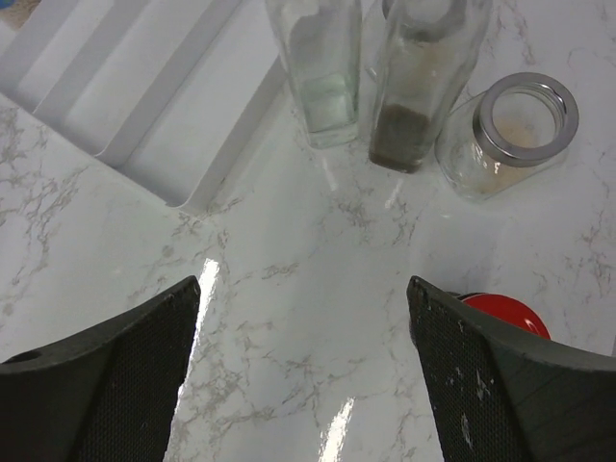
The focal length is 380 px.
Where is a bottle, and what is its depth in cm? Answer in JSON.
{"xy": [435, 36], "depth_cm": 19.3}
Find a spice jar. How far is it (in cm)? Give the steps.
Position in the image: (514, 130)
Endpoints: (486, 92), (529, 176)
Size in the image = sqrt((529 - 486)**2 + (176 - 92)**2) = 94 px
True size ~ 7.2 cm
Depth = focal length * true size / size in the image = 380 * 7.2 / 94 = 29.1 cm
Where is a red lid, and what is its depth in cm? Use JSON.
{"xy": [501, 307], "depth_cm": 22.5}
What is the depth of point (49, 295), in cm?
40.8
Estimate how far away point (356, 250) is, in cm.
37.5
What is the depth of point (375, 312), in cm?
36.4
